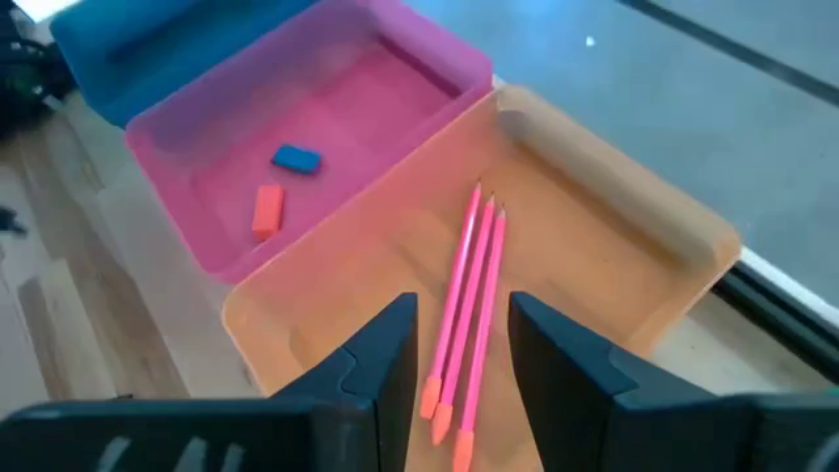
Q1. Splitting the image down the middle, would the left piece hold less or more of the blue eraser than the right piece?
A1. more

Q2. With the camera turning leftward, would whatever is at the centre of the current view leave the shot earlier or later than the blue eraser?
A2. earlier

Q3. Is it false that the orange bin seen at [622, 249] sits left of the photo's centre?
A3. yes

